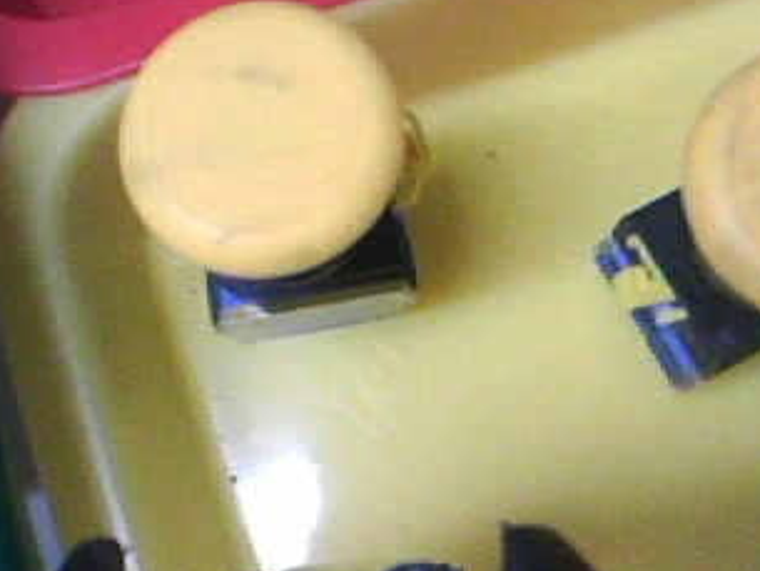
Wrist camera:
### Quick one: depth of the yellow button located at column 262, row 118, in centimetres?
16.0 cm

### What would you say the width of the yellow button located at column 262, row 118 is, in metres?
0.037 m

